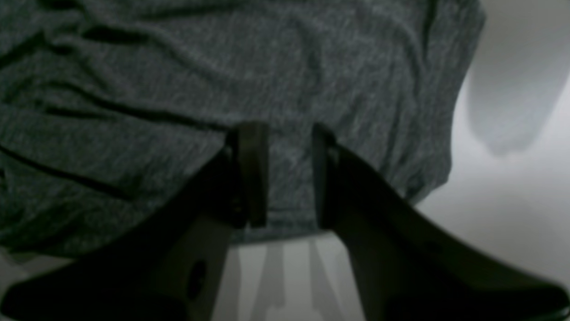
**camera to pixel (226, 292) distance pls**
7 inches.

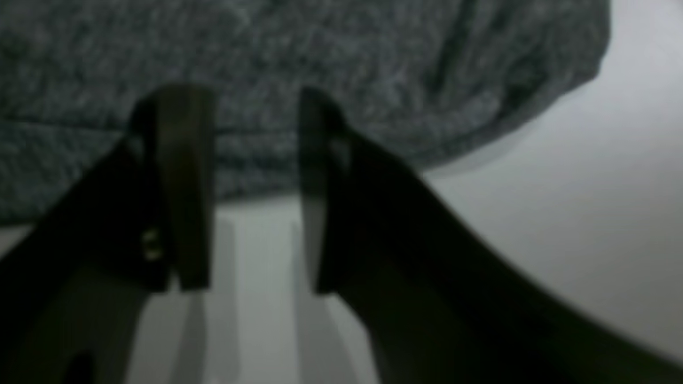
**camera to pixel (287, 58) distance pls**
6 inches.

